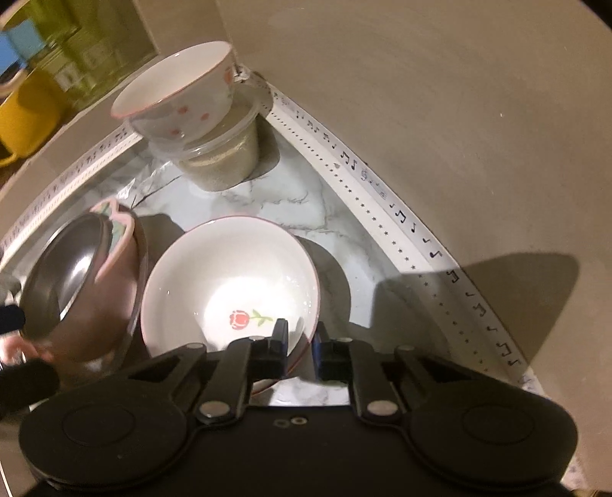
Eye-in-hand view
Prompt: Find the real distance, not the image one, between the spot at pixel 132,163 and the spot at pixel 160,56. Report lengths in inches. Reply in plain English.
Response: The distance separating the spot at pixel 132,163 and the spot at pixel 160,56 is roughly 5.2 inches.

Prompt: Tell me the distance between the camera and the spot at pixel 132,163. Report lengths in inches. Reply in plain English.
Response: The scene depth at the spot at pixel 132,163 is 11.3 inches.

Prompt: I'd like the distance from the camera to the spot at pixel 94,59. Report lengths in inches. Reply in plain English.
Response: Measured from the camera, the spot at pixel 94,59 is 6.9 inches away.

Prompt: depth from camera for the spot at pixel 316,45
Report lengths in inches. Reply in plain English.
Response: The spot at pixel 316,45 sits 5.0 inches from the camera.

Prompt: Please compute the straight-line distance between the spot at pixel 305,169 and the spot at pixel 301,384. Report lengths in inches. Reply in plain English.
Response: Between the spot at pixel 305,169 and the spot at pixel 301,384, the distance is 6.4 inches.

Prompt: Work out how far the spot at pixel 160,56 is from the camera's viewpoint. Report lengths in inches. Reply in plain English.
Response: The spot at pixel 160,56 sits 8.5 inches from the camera.

